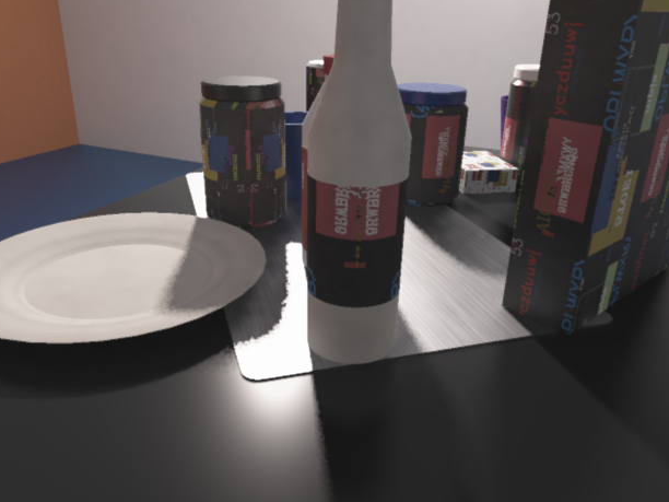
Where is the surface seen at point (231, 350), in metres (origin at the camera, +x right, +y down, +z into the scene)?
(-0.067, 0.065, 0.376)

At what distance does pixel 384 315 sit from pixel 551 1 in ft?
0.711

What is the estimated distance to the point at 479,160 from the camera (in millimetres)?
732

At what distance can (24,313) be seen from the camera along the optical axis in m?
0.394

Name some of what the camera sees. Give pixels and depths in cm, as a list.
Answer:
- box (486, 174): 69.2 cm
- bottle (356, 188): 31.7 cm
- jar (243, 150): 53.6 cm

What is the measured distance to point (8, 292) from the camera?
0.422 m

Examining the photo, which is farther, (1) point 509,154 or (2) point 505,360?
(1) point 509,154

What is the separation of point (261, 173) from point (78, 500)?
348 millimetres

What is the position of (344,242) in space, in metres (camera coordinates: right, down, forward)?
(0.006, -0.005, 0.331)

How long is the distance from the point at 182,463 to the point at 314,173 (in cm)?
16.7

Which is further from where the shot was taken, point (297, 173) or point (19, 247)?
point (297, 173)

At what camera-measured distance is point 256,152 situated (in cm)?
54.1

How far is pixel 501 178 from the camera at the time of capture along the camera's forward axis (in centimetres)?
69.8

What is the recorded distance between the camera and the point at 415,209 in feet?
2.093

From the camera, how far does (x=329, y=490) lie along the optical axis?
0.886 feet

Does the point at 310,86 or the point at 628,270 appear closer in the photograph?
the point at 628,270

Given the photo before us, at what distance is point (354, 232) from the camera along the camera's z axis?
0.327m

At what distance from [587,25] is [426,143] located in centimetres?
27.9
